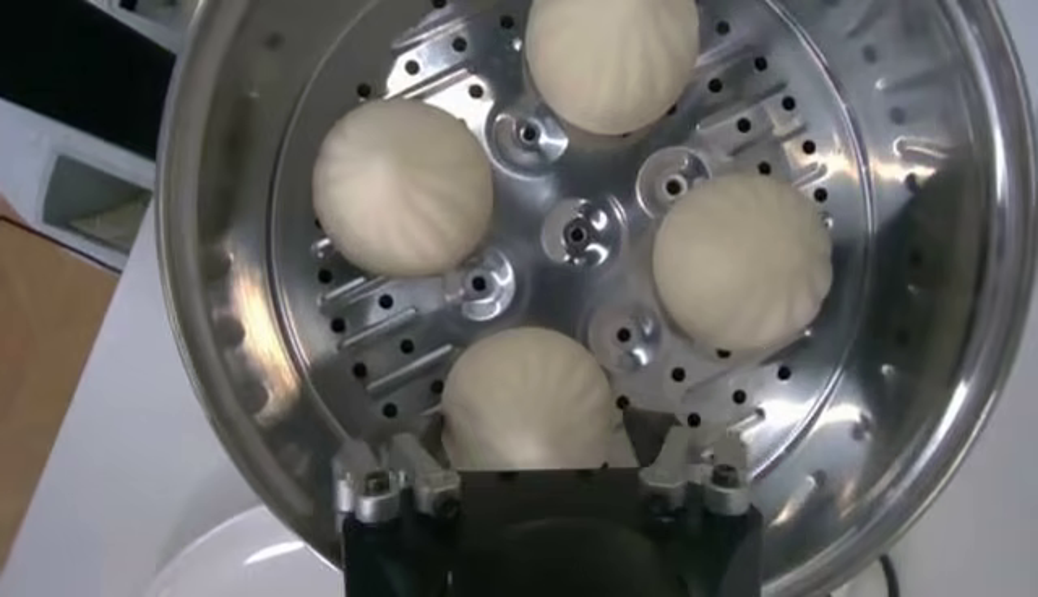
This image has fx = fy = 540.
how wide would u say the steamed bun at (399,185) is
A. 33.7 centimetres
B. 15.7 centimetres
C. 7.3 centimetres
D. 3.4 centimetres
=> C.
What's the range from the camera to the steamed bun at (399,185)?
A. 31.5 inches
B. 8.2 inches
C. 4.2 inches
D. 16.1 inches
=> B.
